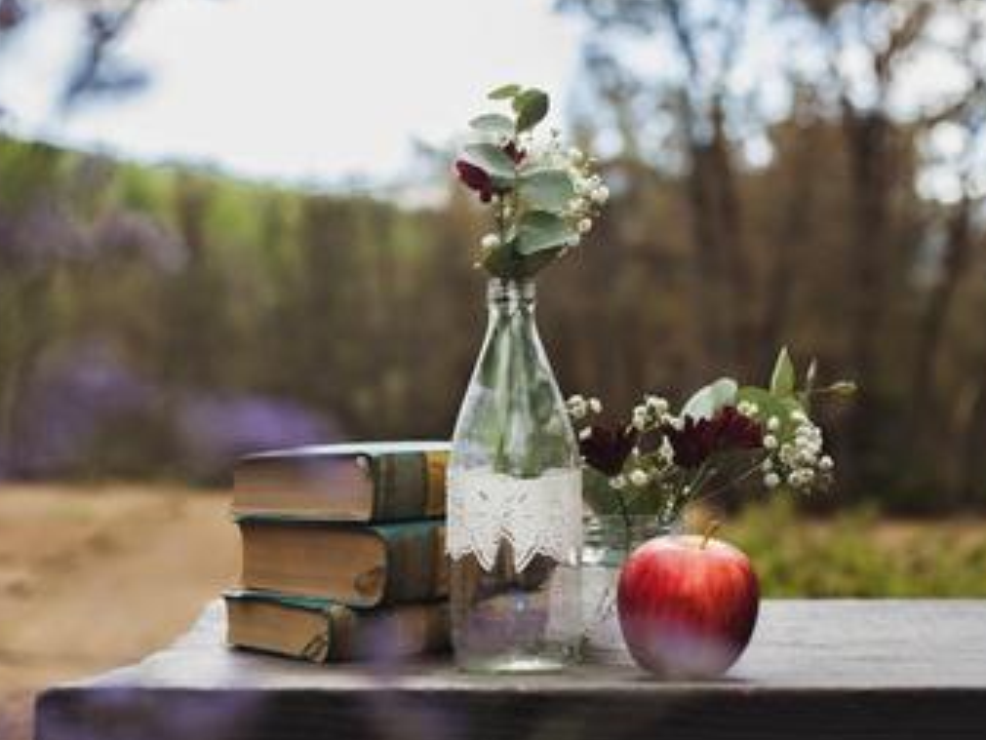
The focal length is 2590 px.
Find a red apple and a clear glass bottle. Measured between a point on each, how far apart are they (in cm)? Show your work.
Red apple: pixel (689, 606), depth ≈ 138.5 cm
Clear glass bottle: pixel (513, 501), depth ≈ 141.2 cm
Gap across the image ≈ 10.8 cm
Depth gap = 141.2 − 138.5 = 2.7 cm
Straight-line distance = √(gap across the image² + depth gap²) = √(10.8² + 2.7²) = 11.1 cm
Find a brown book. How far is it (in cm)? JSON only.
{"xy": [335, 627], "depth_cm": 144.0}
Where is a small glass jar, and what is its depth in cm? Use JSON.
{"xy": [607, 577], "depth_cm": 150.8}
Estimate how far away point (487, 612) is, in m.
1.418
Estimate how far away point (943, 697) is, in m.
1.356
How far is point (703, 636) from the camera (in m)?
1.389
